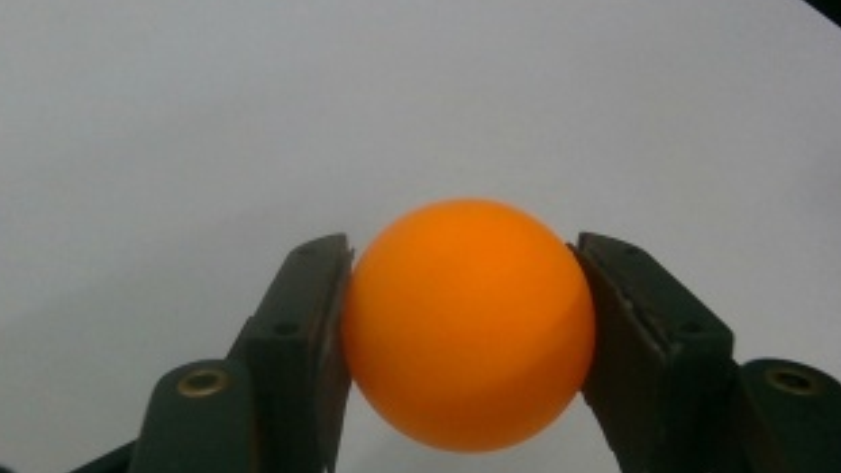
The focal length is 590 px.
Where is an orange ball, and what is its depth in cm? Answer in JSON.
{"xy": [466, 312], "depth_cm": 7.0}
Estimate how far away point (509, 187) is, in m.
0.25
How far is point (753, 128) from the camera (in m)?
0.32
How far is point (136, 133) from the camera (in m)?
0.21
